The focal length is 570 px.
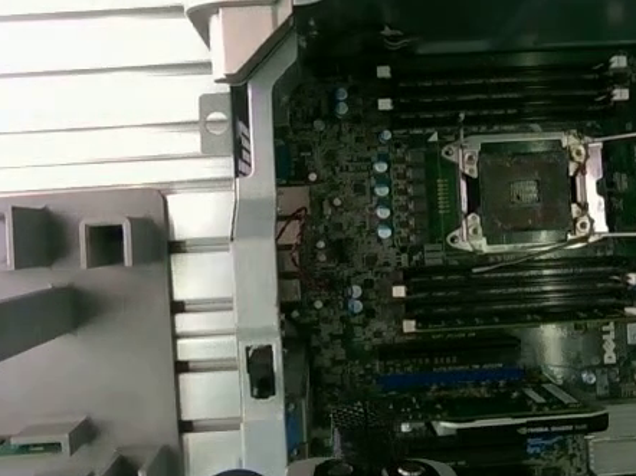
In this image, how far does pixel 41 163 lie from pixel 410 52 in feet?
0.834

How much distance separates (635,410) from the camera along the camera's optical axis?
36.1cm

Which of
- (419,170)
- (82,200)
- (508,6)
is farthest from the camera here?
(82,200)

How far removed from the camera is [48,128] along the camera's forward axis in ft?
1.249

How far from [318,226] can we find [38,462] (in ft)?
0.783

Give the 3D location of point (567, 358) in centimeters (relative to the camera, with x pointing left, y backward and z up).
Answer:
(-16.0, -36.5, -7.7)

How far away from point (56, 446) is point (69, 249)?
0.122 meters

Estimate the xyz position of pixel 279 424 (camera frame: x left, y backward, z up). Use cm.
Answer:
(1.4, -21.4, -6.9)

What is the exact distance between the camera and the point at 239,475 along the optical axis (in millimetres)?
108

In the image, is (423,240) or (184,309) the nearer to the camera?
(423,240)

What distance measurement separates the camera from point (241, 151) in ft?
0.747

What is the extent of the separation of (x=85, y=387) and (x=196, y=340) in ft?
0.254

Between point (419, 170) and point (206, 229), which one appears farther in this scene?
point (206, 229)

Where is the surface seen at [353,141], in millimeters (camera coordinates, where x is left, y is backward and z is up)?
(-22, -361, 61)

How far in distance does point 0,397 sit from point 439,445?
28.4 centimetres

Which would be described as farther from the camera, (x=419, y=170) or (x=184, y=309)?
(x=184, y=309)

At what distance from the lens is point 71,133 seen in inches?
14.99

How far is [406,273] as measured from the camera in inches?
14.14

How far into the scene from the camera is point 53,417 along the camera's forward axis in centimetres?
38.0

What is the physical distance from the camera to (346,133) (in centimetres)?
36.0

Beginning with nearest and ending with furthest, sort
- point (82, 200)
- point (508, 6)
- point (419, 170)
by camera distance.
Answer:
point (508, 6)
point (419, 170)
point (82, 200)

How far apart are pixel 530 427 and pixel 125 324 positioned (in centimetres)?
25.3

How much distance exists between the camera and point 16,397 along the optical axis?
37.9cm
